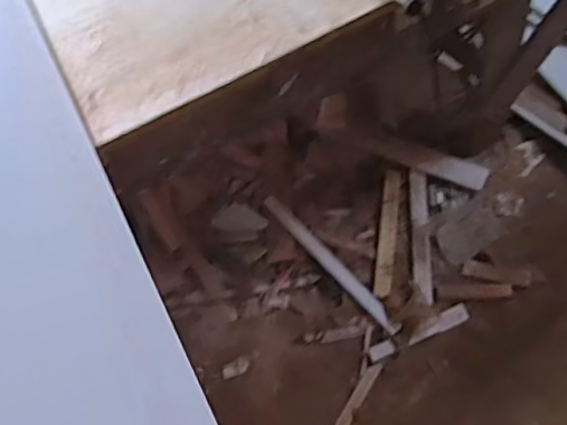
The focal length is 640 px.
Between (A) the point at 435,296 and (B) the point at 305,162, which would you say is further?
(B) the point at 305,162

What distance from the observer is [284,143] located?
1.988 m

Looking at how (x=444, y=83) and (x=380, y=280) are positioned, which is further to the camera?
(x=444, y=83)

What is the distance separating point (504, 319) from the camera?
1.629 meters

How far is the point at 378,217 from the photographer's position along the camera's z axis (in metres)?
1.858

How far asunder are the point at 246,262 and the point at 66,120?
917mm

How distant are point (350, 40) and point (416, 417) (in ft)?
2.981

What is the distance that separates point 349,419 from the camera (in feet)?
5.107

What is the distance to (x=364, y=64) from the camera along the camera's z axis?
1.363 metres

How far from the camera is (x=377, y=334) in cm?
166.4

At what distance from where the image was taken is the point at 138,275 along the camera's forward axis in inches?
30.61

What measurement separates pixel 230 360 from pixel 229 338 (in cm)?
6.4

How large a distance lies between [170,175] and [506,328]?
3.480ft

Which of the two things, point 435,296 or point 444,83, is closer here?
point 435,296

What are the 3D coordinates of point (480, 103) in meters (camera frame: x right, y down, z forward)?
(0.575, -0.319, 1.830)

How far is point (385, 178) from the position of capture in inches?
74.74

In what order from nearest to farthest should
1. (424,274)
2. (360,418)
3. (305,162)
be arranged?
(360,418)
(424,274)
(305,162)

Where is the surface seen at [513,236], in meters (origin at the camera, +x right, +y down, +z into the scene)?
(0.640, 0.067, 1.734)

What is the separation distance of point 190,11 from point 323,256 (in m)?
0.832

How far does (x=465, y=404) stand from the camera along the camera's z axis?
1553 mm

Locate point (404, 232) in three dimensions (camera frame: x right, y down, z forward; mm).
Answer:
(342, 55, 1783)

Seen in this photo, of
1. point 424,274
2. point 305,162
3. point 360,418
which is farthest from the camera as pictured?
point 305,162

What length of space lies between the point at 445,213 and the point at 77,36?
3.603 feet
